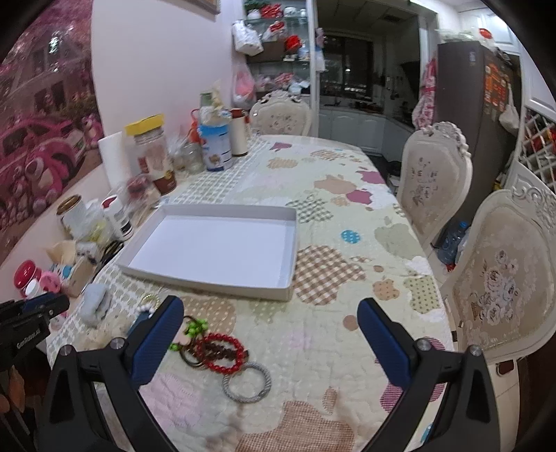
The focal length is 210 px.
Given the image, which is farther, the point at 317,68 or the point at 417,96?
the point at 417,96

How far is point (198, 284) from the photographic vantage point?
12.21 inches

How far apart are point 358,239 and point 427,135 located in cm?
75.3

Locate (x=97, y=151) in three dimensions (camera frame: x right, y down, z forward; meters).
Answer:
(-0.505, -0.257, 0.438)

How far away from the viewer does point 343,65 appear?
102.53 inches

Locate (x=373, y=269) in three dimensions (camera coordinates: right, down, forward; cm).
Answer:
(18.7, 5.7, 34.1)

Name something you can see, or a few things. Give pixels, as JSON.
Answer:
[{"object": "red bead bracelet", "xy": [221, 352]}, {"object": "hair ties", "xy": [193, 355]}]

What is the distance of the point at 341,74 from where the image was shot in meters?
2.720

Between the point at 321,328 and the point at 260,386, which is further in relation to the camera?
the point at 321,328

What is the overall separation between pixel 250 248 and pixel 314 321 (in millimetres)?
182

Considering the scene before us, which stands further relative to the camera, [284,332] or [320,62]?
[320,62]

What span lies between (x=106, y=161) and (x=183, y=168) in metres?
0.314

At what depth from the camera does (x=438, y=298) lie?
27.5 cm

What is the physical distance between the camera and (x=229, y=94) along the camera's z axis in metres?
1.260

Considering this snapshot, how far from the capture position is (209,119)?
564 millimetres

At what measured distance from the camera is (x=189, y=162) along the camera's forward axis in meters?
0.698

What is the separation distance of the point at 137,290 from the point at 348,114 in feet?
11.333

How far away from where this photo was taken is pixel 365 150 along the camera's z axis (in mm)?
3009
